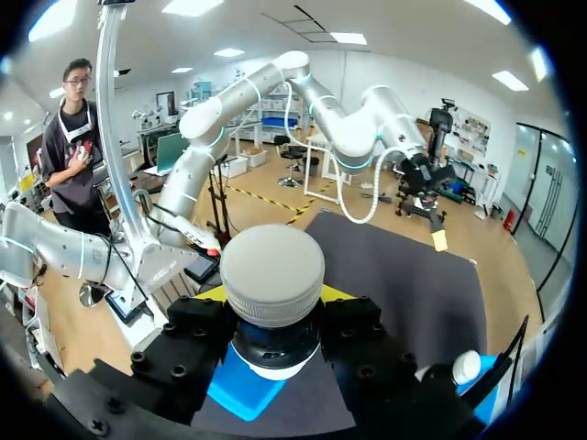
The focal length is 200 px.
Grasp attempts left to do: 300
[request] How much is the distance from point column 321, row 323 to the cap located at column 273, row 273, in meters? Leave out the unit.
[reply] 0.04
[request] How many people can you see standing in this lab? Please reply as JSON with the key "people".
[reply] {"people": 1}
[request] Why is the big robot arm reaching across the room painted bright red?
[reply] It's not red, it's white.
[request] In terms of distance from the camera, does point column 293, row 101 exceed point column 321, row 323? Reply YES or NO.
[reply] YES
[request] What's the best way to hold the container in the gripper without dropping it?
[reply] Grip it firmly around its sides below the lid, keep it upright, and avoid squeezing too hard.
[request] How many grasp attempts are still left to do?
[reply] There are 300 grasp attempts left to do.
